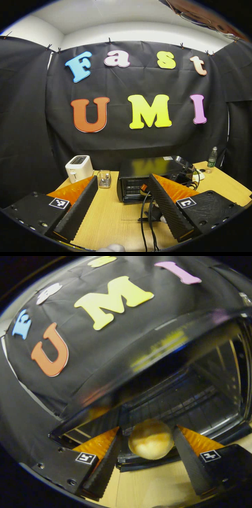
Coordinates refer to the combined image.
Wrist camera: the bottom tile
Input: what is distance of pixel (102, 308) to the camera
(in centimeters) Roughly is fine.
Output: 44 cm
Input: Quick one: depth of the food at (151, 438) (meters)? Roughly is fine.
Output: 0.12 m
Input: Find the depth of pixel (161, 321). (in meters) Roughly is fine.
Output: 0.42 m
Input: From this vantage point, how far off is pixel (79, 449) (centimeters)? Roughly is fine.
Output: 9 cm
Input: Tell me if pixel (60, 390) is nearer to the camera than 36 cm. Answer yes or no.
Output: No
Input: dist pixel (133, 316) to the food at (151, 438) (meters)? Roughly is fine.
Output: 0.52 m
